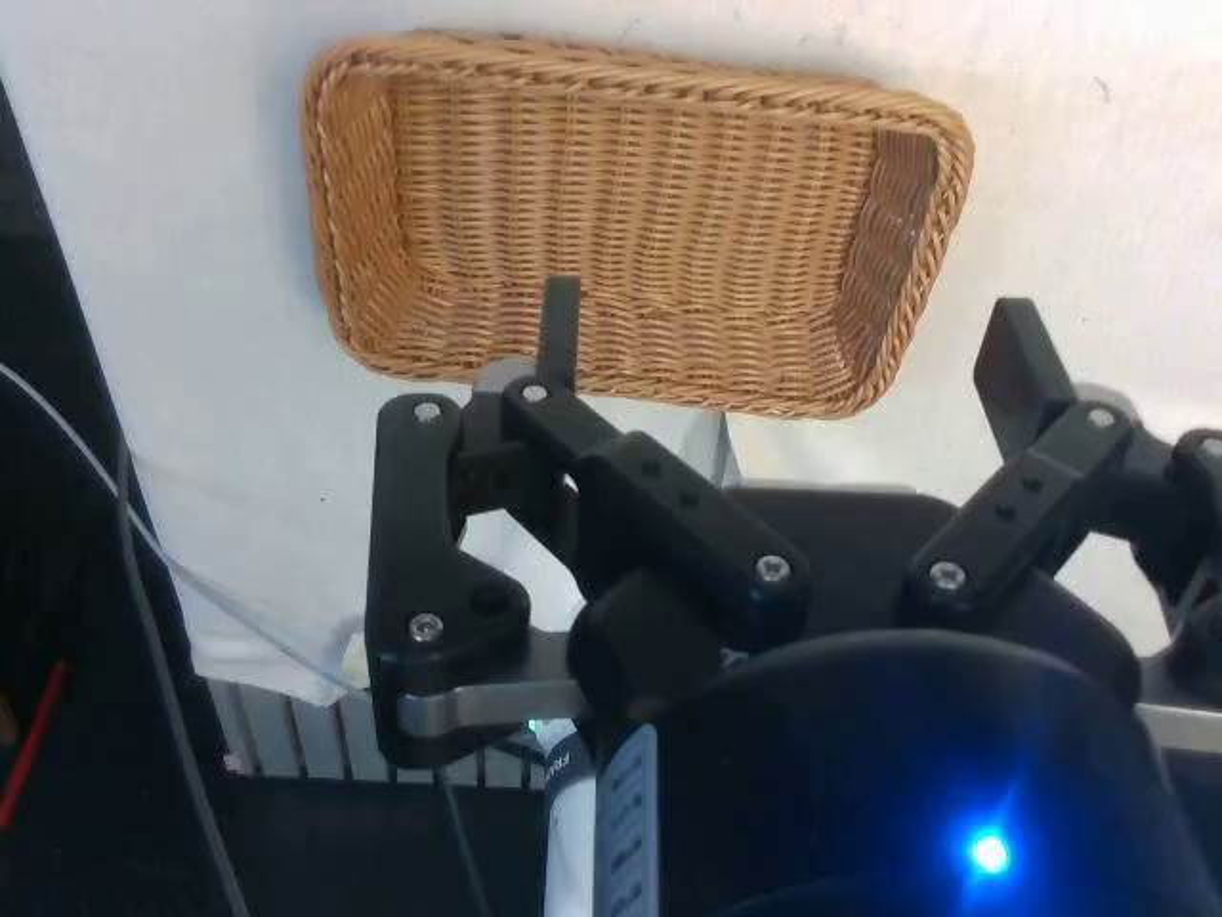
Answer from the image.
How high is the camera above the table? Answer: The camera is at 20.8 inches.
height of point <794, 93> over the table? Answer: Its height is 2.7 inches.
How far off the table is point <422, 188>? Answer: It's 0.7 inches up.
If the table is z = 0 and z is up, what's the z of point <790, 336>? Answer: It's 0.7 inches up.
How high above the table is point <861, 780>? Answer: It's 18.7 inches up.
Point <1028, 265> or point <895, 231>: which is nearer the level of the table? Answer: Point <1028, 265> is lower.
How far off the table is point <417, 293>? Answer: Its height is 0.9 inches.
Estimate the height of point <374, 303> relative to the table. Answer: It's 1.7 inches up.
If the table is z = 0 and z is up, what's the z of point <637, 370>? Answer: It's 1.9 inches up.
